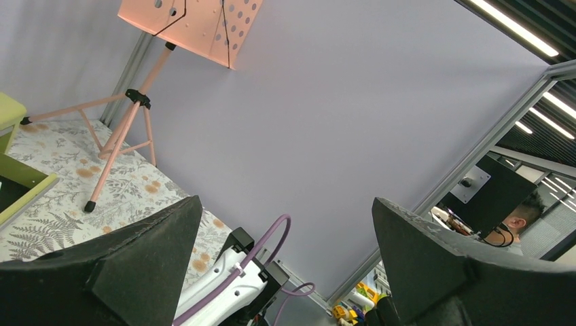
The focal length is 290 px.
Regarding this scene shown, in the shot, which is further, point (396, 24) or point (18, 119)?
point (396, 24)

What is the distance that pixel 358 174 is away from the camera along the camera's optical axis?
0.896 metres

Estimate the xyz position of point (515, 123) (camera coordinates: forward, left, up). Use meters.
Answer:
(0.765, -0.598, 0.114)

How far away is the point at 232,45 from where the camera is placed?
885 mm

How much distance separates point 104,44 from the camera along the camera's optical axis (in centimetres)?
86.5

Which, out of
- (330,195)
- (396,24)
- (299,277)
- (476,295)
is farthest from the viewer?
(299,277)

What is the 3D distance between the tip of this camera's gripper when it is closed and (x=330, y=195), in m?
0.792

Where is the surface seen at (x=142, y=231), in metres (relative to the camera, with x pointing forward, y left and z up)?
(0.094, 0.047, -0.021)

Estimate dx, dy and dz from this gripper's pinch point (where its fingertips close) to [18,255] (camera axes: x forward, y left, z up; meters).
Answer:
(0.380, 0.494, -0.144)

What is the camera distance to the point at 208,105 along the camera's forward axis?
38.25 inches

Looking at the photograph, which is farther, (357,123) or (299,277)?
(299,277)

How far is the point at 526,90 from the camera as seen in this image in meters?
0.755

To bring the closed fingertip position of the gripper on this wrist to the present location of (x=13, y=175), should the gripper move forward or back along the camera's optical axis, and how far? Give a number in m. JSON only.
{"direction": "forward", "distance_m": 0.469}

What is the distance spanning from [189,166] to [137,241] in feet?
3.238

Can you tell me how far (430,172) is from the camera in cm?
84.6

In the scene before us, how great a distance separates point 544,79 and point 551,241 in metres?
4.760

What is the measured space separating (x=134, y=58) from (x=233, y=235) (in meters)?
0.884

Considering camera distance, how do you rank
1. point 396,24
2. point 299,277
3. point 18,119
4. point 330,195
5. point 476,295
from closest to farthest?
1. point 476,295
2. point 18,119
3. point 396,24
4. point 330,195
5. point 299,277

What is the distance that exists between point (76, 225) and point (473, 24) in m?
1.087

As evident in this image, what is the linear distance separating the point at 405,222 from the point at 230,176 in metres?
0.924

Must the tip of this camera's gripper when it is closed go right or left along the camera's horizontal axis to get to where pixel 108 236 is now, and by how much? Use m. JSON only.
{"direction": "left", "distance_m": 0.054}

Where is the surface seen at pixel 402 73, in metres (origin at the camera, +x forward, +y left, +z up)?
(0.817, -0.318, 0.260)

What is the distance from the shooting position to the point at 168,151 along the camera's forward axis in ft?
3.396

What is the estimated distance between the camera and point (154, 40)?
0.972m

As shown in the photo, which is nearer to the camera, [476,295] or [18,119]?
[476,295]

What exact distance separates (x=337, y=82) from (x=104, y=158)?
2.445ft

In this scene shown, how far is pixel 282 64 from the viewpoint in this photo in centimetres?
89.3
